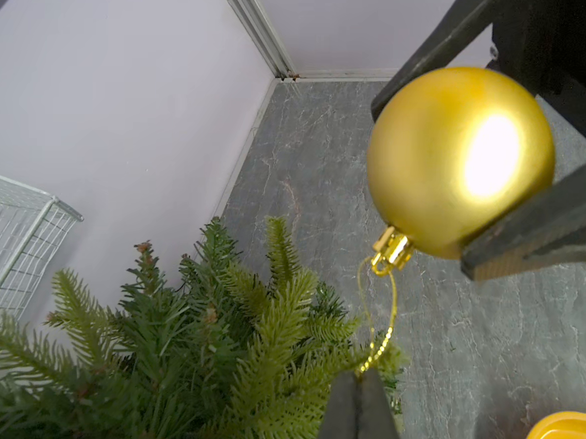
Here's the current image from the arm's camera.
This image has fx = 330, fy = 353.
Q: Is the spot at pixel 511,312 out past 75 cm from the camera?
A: no
